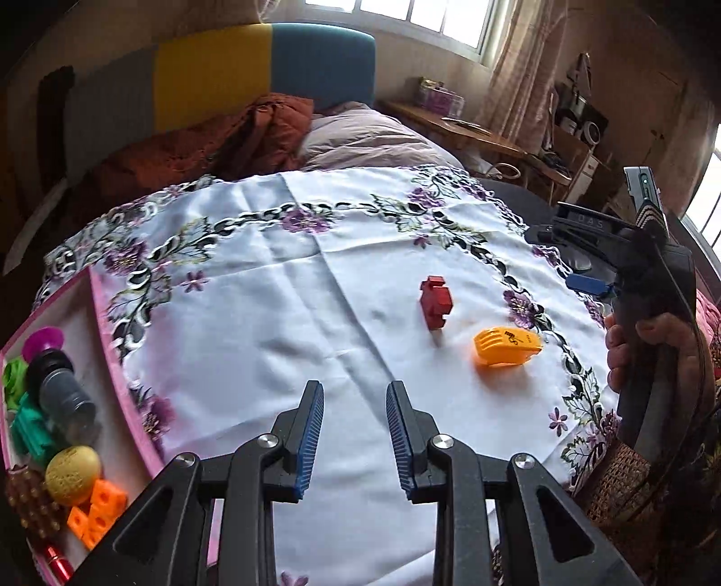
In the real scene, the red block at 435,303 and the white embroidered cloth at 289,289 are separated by 0.13 m, point to point.
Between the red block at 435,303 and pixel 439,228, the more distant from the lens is pixel 439,228.
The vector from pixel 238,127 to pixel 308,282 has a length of 0.55 m.
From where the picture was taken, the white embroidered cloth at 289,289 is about 0.25 m away.
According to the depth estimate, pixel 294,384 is 0.19 m from the camera.
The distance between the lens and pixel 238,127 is 0.52 m.
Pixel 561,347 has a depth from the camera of 0.26 m.
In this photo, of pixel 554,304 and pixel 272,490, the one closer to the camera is pixel 272,490.
